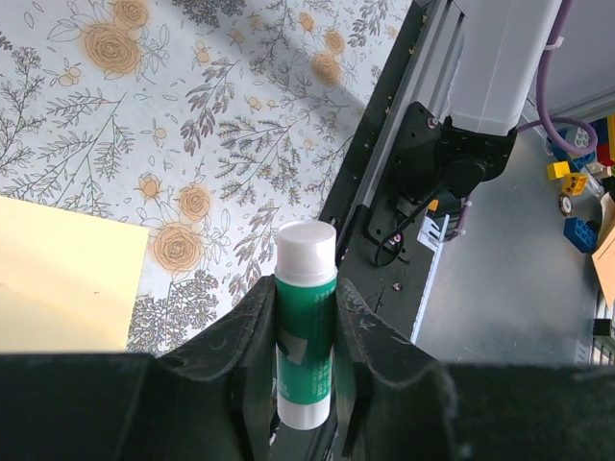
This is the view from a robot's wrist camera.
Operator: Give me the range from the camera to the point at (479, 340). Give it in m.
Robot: 0.521 m
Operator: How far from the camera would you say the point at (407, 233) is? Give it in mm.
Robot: 471 mm
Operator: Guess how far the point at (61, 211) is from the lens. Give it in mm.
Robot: 301 mm
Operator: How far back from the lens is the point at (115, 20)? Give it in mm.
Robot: 346 mm
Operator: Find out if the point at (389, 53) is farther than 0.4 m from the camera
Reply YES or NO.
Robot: YES
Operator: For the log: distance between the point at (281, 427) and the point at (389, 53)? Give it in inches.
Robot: 17.6 in
